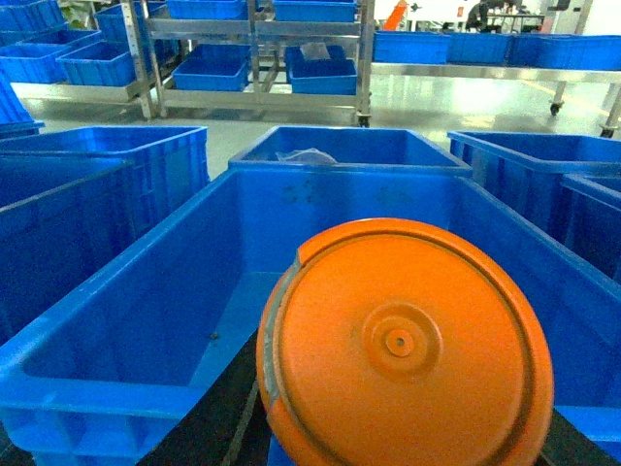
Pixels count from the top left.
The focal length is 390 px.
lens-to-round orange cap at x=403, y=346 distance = 6.3 cm
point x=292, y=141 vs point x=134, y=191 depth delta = 35.5 cm
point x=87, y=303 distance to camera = 20.2 cm
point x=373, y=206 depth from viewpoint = 54.0 cm
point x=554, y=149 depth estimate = 96.0 cm
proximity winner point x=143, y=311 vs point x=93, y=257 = Point x=143, y=311
